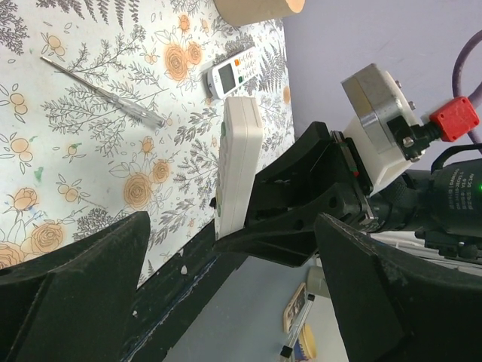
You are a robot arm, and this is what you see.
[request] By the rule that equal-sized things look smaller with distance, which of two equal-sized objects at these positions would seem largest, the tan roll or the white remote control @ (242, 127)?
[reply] The white remote control.
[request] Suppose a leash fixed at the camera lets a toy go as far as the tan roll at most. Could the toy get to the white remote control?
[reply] Yes.
